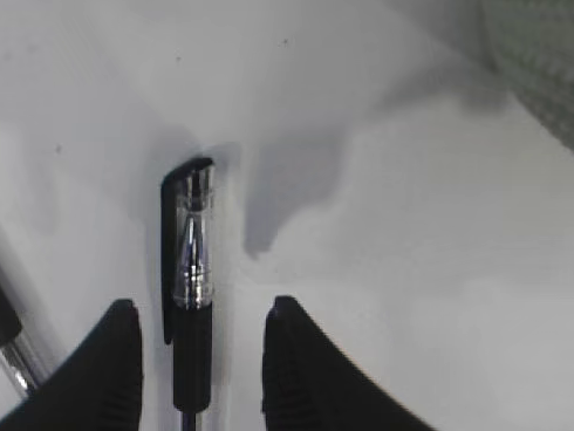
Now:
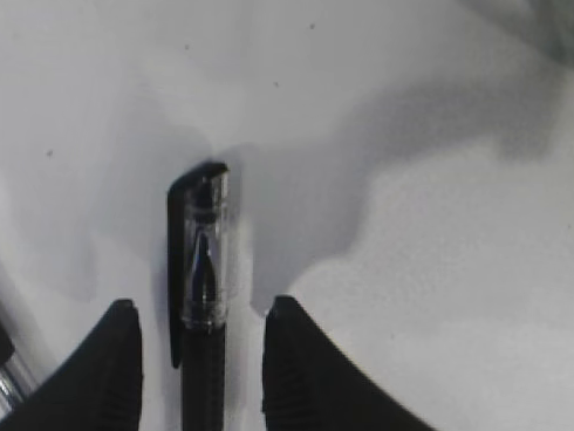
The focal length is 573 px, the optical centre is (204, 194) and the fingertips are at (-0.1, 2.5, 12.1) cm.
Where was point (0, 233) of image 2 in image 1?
[11, 218]
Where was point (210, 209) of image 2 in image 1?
[198, 197]
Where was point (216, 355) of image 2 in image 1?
[204, 330]
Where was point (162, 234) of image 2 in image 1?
[155, 221]
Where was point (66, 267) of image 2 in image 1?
[69, 250]
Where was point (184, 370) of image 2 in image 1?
[175, 346]
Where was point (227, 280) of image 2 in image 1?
[213, 260]
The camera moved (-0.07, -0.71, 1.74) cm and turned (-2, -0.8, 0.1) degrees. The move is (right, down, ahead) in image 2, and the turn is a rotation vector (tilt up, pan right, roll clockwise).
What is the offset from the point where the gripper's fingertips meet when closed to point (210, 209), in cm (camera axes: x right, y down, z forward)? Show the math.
Match in image 1: (198, 197)
Lens distortion: small
Without the rotation = (198, 197) rotated by (2, 0.8, -0.1) degrees = (206, 177)
Parallax in y = 177 − 209 = -32 px
Pixels from centre = 177 − 194 = -17 px
Depth = (focal length × move down − pixels from centre × move ahead) / parallax = (573 × (-0.71) − (-17) × 1.74) / (-32) = (-406.83 − (-29.58)) / (-32) = -377.25 / (-32) = 11.8 cm
Right of the camera = (x − centre x) × depth / focal length = (210 − 204) × 11.8 / 573 = 0.1 cm
Down from the camera = (y − centre y) × depth / focal length = (209 − 194) × 11.8 / 573 = 0.3 cm
From the fingertips = (right, down, depth) − fingertips = (0.1, 0.3, 11.8) − (-0.1, 2.5, 12.1) = (0.2, -2.2, -0.3) cm
Would the fingertips close on that exact spot? no
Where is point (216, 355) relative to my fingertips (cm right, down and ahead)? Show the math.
Match in image 1: (204, 330)
Lens distortion: small
Without the rotation = (204, 330) rotated by (2, 0.8, -0.1) degrees = (212, 309)
Parallax in y = 309 − 355 = -46 px
Pixels from centre = 309 − 194 = 115 px
Depth = (focal length × move down − pixels from centre × move ahead) / parallax = (573 × (-0.71) − 115 × 1.74) / (-46) = (-406.83 − 200.1) / (-46) = -606.93 / (-46) = 13.2 cm
Right of the camera = (x − centre x) × depth / focal length = (216 − 204) × 13.2 / 573 = 0.3 cm
Down from the camera = (y − centre y) × depth / focal length = (355 − 194) × 13.2 / 573 = 3.7 cm
From the fingertips = (right, down, depth) − fingertips = (0.3, 3.7, 13.2) − (-0.1, 2.5, 12.1) = (0.4, 1.2, 1.1) cm
Would the fingertips close on that exact spot? maybe
